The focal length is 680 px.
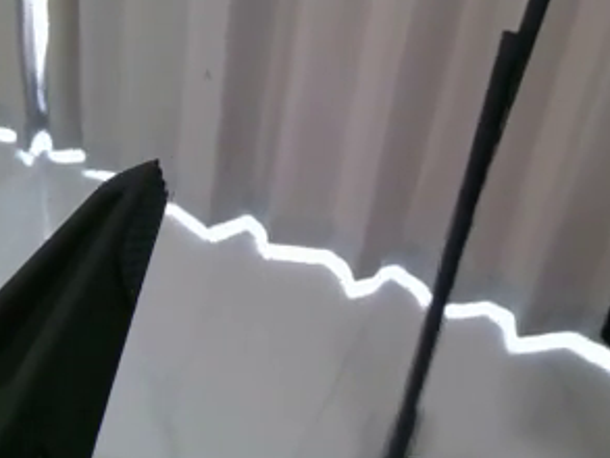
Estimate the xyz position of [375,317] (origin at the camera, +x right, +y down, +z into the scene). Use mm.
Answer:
(143, 174, 1336)

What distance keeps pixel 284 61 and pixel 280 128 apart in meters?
0.13

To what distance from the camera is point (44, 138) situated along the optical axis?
1.61m

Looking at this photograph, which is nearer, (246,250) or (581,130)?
(581,130)

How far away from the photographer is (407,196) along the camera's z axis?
135.6 centimetres

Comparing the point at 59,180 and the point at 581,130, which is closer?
the point at 581,130

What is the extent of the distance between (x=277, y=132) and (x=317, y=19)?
0.24 m

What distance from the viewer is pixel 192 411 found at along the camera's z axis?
110.4cm

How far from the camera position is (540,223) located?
1252 millimetres

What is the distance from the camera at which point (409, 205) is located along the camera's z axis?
1.37 m

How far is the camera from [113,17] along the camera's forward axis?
1351 millimetres

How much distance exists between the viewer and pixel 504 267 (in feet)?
4.34

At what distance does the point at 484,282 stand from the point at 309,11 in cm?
62.8

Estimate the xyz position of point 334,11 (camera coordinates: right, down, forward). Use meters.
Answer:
(0.056, -0.394, 1.209)

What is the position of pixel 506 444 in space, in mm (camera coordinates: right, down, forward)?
(345, 366, 1134)

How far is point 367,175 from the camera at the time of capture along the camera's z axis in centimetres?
131.0

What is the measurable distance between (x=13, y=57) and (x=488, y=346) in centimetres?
119.0

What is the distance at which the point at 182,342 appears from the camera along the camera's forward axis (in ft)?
3.99

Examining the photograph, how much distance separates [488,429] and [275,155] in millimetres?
662

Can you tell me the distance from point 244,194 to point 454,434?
0.65 m
